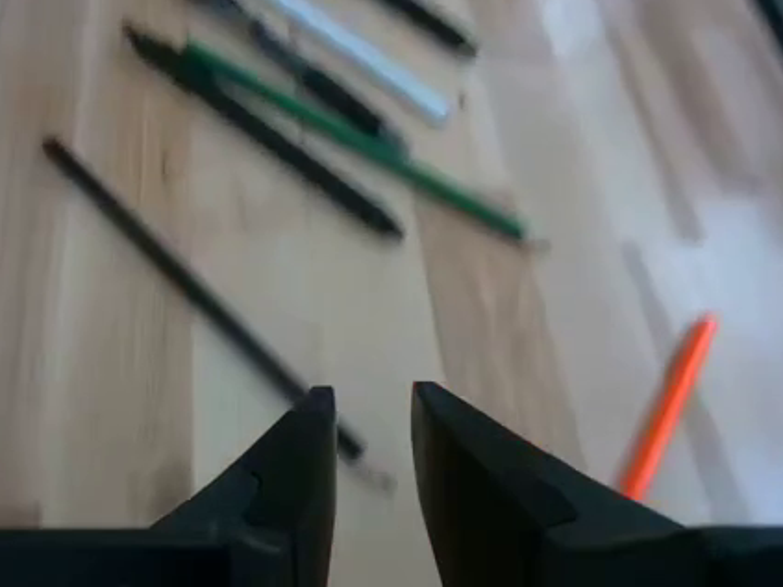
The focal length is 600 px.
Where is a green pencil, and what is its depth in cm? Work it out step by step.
Location: (439, 187)
Endpoints: (188, 42), (526, 238)
Size in pixels = √((526 − 188)² + (238 − 42)²) = 391 px
Physical size ≈ 16.3 cm
Depth = focal length × physical size ÷ size in pixels = 600 × 16.3 ÷ 391 = 25.0 cm
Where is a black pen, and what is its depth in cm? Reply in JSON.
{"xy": [447, 28], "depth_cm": 28.6}
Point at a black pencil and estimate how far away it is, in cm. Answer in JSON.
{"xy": [278, 374], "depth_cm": 20.2}
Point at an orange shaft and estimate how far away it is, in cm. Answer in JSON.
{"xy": [693, 352], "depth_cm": 23.4}
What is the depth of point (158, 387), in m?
0.196
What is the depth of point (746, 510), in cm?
21.4
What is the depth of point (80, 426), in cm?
18.6
